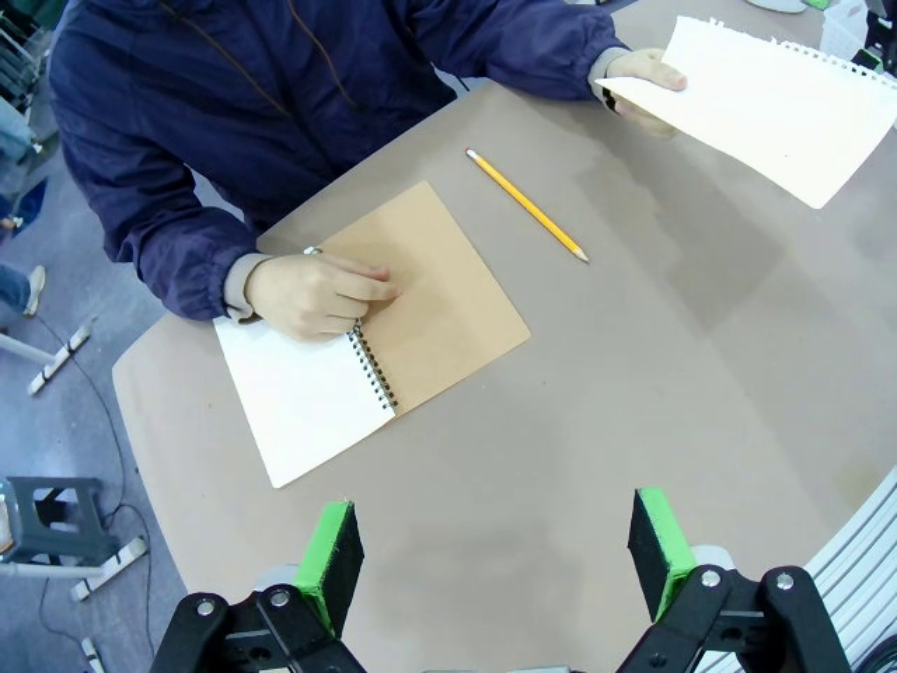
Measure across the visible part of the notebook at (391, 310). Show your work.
True size ≈ 28.1 cm
Endpoints: (241, 403), (479, 257)
Apparent size = √((479 - 241)² + (403 - 257)²) = 279 px
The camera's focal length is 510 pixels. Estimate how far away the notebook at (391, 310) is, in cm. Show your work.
Depth = focal length · true size / apparent size = 510 · 28.1 / 279 = 51.4 cm
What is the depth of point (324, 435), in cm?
45.9
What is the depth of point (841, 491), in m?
0.334
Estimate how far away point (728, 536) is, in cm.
35.2
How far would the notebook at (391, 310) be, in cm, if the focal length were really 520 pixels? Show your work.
Depth = focal length · true size / apparent size = 520 · 28.1 / 279 = 52.4 cm
